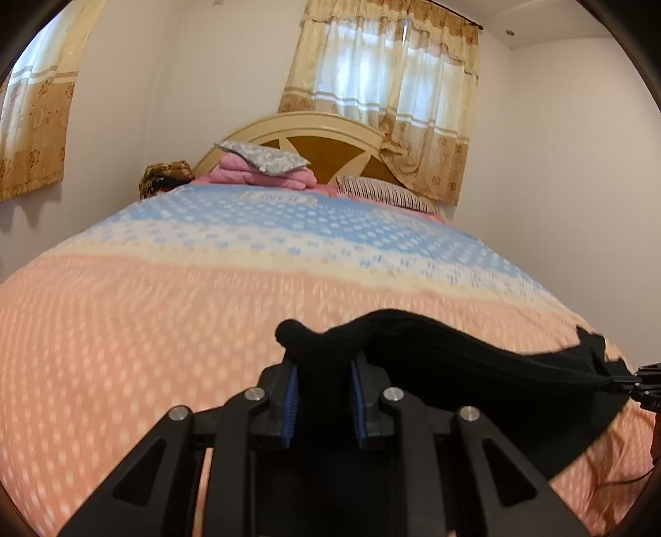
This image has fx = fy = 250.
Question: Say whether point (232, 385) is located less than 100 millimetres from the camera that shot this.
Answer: No

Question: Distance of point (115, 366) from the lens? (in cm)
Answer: About 16.7 centimetres

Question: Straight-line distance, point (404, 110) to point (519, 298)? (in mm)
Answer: About 1645 millimetres

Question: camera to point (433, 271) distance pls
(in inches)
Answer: About 21.6 inches

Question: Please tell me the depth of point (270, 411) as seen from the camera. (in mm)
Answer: About 71 millimetres

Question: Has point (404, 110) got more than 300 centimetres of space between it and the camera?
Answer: No

